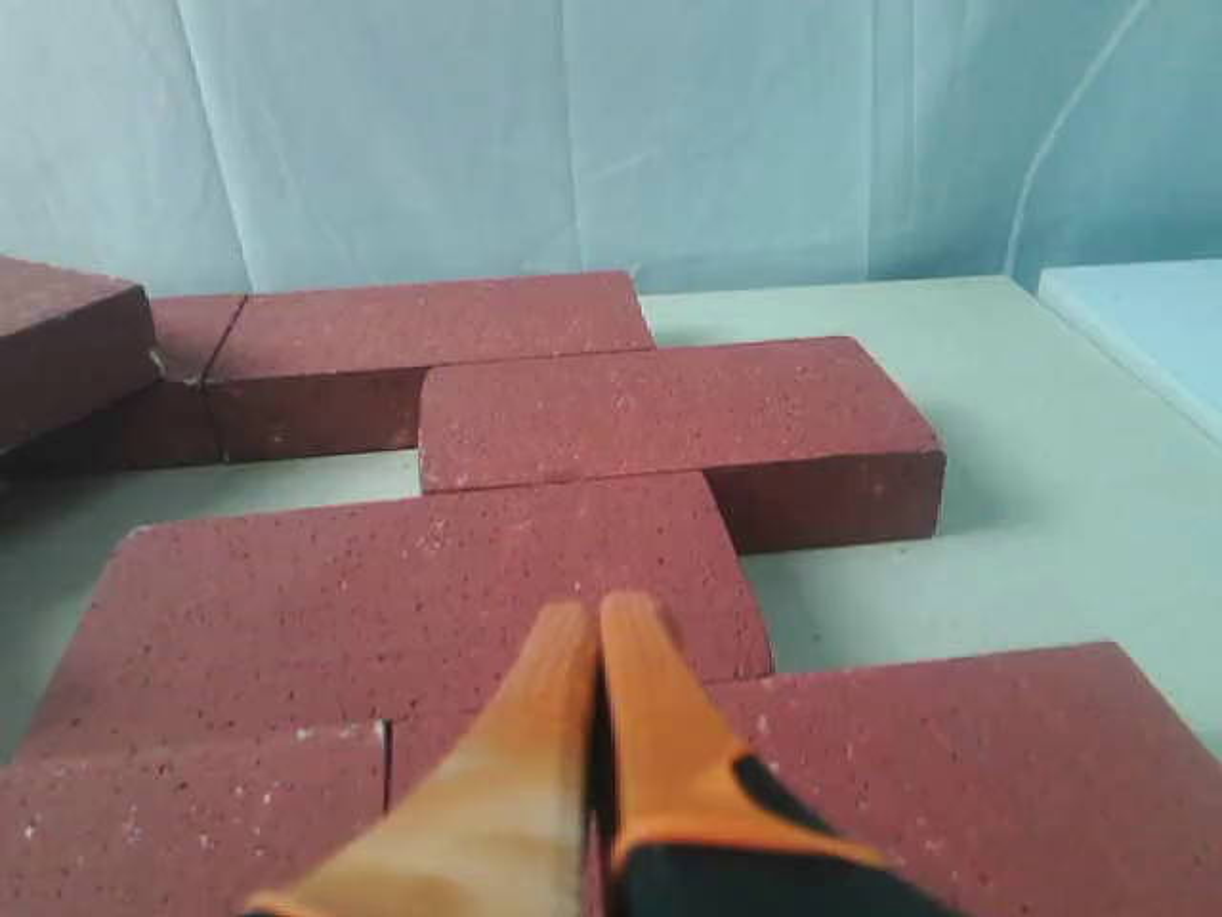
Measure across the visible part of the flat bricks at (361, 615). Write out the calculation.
Physical span ≈ 23.4 cm
Opposite edges: (72, 643), (745, 578)
Span in the image = sqrt((745 - 72)^2 + (643 - 578)^2) = 676 px
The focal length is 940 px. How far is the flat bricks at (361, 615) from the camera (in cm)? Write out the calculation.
Depth = focal length * physical span / span in the image = 940 * 23.4 / 676 = 32.5 cm
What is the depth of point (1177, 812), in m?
0.250
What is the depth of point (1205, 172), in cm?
71.9
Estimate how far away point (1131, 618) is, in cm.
39.5
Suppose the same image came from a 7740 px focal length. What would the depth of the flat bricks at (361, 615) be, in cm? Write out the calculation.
Depth = focal length * physical span / span in the image = 7740 * 23.4 / 676 = 267.9 cm
